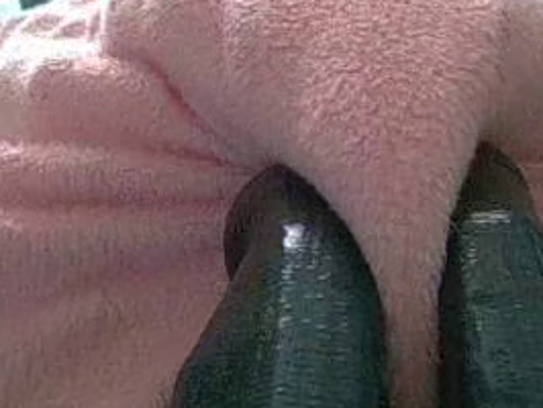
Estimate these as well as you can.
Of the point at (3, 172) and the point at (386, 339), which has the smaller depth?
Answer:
the point at (386, 339)
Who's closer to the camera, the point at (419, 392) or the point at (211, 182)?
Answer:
the point at (419, 392)
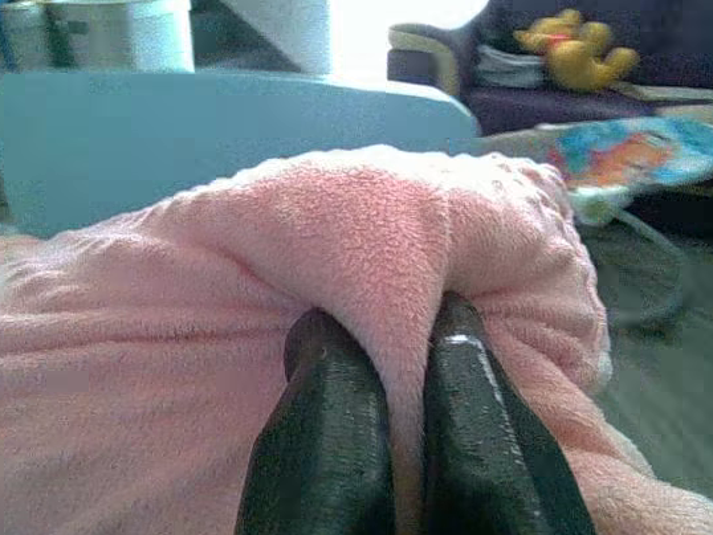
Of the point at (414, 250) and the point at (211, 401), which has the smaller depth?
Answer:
the point at (414, 250)
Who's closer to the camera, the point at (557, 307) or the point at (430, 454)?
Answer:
the point at (430, 454)
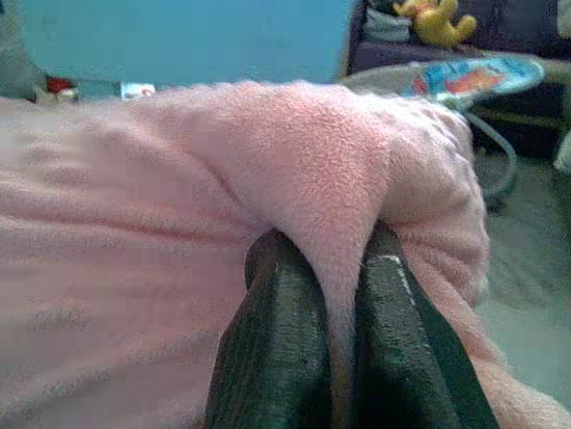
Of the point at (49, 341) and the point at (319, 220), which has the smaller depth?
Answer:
the point at (319, 220)
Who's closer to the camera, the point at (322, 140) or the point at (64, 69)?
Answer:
the point at (322, 140)
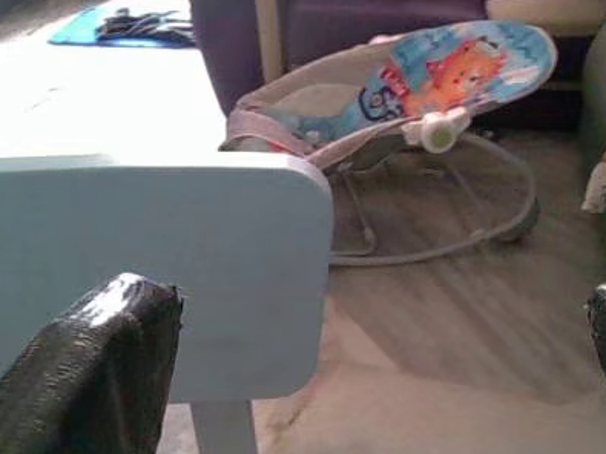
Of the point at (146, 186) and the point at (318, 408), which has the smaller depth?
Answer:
the point at (146, 186)
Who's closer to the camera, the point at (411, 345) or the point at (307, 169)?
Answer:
the point at (307, 169)
